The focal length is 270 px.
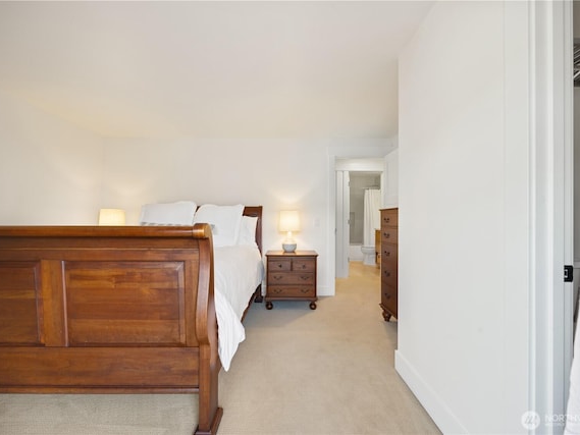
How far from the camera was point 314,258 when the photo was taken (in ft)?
10.7

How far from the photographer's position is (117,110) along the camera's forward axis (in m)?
2.91

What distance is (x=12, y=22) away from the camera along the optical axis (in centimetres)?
161

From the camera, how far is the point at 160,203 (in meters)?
3.78

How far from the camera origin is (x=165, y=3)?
146cm

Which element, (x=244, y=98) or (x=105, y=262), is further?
(x=244, y=98)

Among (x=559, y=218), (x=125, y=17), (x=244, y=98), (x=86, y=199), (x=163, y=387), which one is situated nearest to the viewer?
(x=559, y=218)

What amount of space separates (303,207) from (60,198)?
2.97 metres

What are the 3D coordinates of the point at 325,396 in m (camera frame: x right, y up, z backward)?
(0.21, -1.07, -1.61)

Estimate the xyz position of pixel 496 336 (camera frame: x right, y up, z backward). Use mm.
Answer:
(777, -448, -1018)

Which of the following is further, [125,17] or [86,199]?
[86,199]

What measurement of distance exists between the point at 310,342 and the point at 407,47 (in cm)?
234

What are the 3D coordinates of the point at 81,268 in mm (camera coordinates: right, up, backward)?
(-1024, -250, -1315)

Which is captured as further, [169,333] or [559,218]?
[169,333]

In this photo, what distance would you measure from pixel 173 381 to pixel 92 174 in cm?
345

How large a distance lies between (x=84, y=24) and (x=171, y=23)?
54cm

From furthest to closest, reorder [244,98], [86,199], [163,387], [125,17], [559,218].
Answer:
[86,199]
[244,98]
[125,17]
[163,387]
[559,218]

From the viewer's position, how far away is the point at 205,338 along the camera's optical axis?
4.15 ft

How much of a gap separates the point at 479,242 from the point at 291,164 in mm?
2940

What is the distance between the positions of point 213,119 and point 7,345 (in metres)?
2.58

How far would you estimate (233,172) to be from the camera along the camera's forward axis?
12.5 feet

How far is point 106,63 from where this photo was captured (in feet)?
6.69

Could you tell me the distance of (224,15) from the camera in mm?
1541
